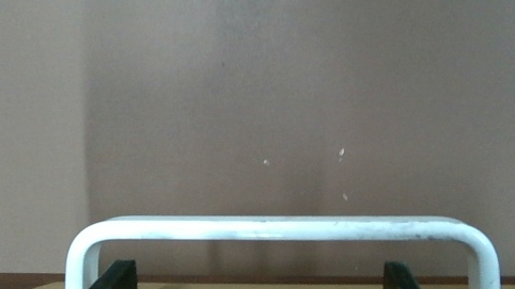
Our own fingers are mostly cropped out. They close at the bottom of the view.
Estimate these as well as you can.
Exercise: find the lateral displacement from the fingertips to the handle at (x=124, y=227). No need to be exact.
Left by 6 cm
